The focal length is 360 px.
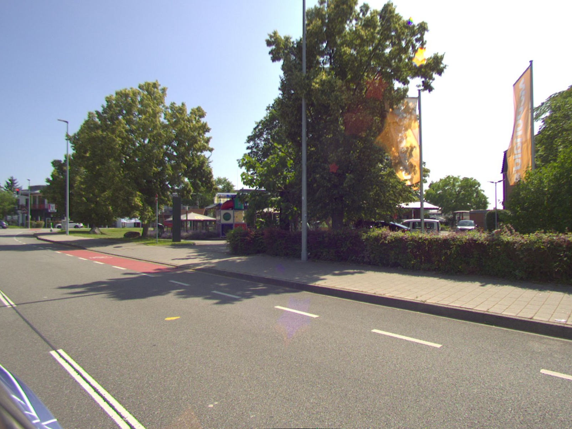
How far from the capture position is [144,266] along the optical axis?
12.7 meters

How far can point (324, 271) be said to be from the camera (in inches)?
378

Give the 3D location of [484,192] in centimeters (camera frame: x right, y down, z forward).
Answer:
(4285, -468, 7505)

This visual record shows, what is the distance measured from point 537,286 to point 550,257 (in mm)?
688

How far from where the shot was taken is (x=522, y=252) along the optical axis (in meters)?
7.49

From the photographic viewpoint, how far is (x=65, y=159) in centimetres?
4082

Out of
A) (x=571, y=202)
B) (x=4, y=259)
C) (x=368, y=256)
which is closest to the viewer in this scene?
(x=571, y=202)

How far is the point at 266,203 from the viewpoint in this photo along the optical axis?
1575 centimetres

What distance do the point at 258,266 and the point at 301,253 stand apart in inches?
66.7

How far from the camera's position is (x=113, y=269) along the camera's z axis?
1162 centimetres

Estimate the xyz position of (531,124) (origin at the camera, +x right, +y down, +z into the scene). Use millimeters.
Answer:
(7451, -2654, 10478)

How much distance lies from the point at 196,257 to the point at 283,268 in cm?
543

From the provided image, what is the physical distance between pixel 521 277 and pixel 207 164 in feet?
71.6

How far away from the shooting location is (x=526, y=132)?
431 inches

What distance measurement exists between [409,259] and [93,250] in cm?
1712

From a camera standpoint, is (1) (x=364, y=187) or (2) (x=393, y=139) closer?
(1) (x=364, y=187)

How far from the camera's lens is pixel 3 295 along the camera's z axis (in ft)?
24.5

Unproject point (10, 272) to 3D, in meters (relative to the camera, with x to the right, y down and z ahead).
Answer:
(-8.03, 1.64, 10.83)

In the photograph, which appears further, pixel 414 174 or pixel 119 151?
pixel 119 151

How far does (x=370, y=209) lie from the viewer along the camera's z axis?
1293 centimetres

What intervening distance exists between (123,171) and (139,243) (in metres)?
5.73

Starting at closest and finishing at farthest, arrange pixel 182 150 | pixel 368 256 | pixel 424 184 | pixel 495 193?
pixel 368 256 < pixel 424 184 < pixel 182 150 < pixel 495 193

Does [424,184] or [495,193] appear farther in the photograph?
[495,193]
